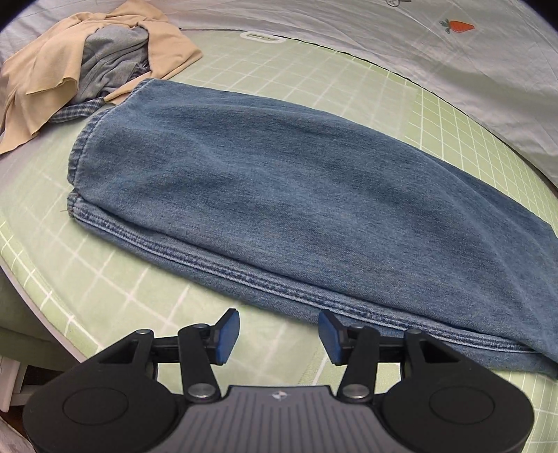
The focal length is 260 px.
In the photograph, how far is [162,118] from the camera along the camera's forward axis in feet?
0.725

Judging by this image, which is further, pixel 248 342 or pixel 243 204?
pixel 243 204

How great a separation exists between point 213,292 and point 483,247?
25.4 centimetres

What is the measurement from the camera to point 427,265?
198 millimetres

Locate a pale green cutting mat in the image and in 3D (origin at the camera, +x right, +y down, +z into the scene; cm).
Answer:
(115, 290), at (-13.1, 3.0, 17.7)

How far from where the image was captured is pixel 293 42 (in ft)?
1.304

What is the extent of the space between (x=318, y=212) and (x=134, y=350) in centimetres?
16.1

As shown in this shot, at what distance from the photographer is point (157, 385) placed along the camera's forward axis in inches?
2.26

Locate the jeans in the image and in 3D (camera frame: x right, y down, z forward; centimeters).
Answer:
[279,196], at (0.0, -4.4, 20.1)

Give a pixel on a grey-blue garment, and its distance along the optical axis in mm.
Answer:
(111, 59), 245 mm

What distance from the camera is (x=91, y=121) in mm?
173

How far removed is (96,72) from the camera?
23.6 cm

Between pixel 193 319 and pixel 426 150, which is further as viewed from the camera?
pixel 426 150

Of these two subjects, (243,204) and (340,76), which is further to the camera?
(340,76)

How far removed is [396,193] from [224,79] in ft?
0.932

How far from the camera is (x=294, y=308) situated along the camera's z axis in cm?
18.0

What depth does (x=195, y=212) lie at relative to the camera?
193 mm

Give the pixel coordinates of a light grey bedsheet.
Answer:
(435, 69)

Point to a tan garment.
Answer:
(45,83)

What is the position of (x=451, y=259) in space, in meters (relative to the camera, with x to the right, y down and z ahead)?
(0.160, 0.006, 0.203)

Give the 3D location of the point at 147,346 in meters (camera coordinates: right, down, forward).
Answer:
(-0.047, 0.033, 0.080)

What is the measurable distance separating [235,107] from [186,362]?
0.236 meters
